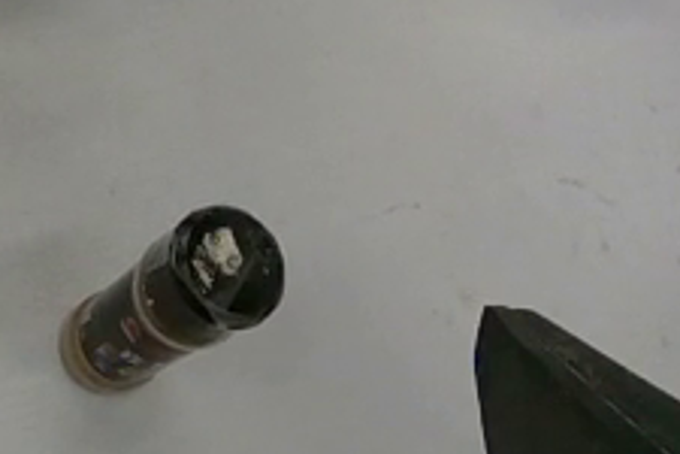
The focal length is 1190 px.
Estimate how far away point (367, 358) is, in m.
0.51
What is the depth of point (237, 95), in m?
0.53
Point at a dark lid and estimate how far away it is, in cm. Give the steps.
Location: (225, 258)
Opposite edges: (184, 220), (274, 310)
Span in pixels = sqrt((274 - 184)^2 + (310 - 220)^2) = 127 px
Real span: about 4.0 cm
Distance from the camera = focal length * real span / span in pixels = 1190 * 4.0 / 127 = 37.5 cm
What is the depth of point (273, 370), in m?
0.49
